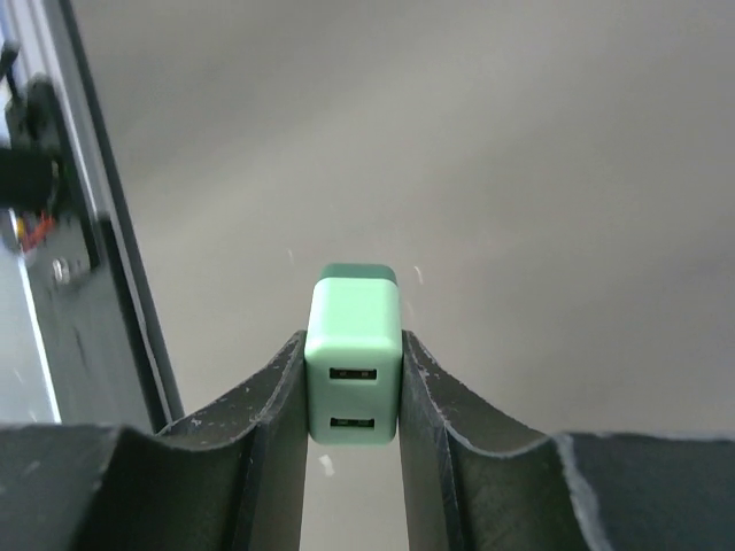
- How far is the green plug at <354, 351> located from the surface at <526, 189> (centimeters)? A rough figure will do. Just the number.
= 16
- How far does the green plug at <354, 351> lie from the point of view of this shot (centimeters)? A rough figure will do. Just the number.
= 12
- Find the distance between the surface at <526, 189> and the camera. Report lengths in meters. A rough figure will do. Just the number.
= 0.23
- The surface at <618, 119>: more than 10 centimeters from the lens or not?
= yes
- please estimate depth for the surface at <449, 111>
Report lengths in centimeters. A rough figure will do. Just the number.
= 25
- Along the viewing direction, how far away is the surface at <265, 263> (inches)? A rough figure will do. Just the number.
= 12
